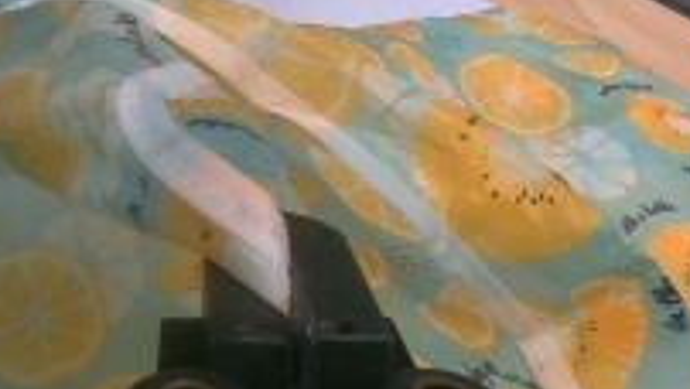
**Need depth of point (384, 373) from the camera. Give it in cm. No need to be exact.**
around 8 centimetres

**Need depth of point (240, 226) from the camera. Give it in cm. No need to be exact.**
around 11 centimetres

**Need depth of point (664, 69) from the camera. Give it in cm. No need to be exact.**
around 41 centimetres

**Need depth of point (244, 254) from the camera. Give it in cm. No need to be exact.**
around 10 centimetres

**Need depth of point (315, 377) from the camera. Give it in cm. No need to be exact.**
around 8 centimetres

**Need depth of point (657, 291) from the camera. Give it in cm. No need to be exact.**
around 27 centimetres

